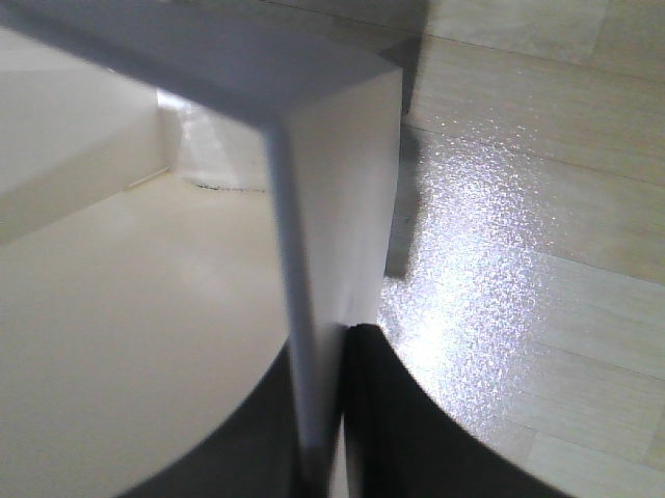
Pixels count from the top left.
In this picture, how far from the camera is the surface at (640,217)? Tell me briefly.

About 695 mm from the camera.

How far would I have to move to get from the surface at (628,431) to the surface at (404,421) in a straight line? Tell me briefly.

Best guess: 798 mm.

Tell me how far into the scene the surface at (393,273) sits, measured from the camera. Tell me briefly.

Depth: 777 mm.

